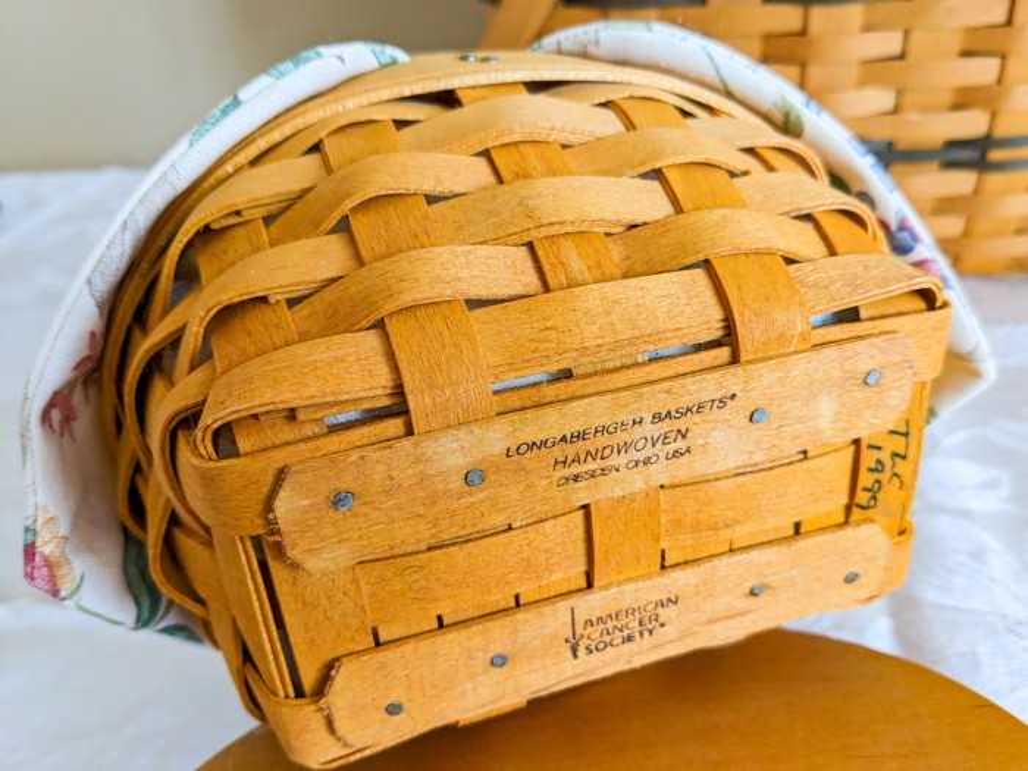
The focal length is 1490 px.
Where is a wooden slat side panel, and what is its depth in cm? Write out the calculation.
Position in the image: (592, 458)
Endpoints: (279, 525), (909, 375)
Size in the image = √((909 - 279)² + (525 - 375)²) = 648 px
True size ≈ 13.8 cm
Distance from the camera = focal length · true size / size in the image = 1490 · 13.8 / 648 = 31.7 cm
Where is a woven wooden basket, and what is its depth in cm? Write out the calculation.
Position in the image: (513, 394)
Endpoints: (119, 458), (947, 323)
Size in the image = √((947 - 119)² + (458 - 323)²) = 839 px
True size ≈ 18.6 cm
Distance from the camera = focal length · true size / size in the image = 1490 · 18.6 / 839 = 33.0 cm
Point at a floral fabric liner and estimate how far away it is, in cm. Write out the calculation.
Position in the image: (72, 338)
Endpoints: (21, 426), (821, 110)
Size in the image = √((821 - 21)² + (426 - 110)²) = 860 px
True size ≈ 21.9 cm
Distance from the camera = focal length · true size / size in the image = 1490 · 21.9 / 860 = 37.9 cm
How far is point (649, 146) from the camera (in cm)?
35.5
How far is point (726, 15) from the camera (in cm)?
46.1
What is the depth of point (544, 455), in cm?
31.4
